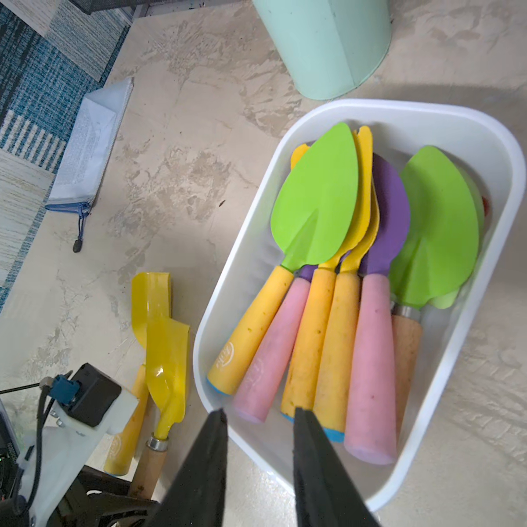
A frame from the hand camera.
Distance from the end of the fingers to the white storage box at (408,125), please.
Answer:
0.212 m
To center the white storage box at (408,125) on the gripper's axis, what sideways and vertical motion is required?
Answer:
right: 0.106 m and up: 0.074 m
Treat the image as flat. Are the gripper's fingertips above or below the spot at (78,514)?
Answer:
above
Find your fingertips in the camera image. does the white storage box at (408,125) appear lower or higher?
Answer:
higher
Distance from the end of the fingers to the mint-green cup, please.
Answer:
0.283 m
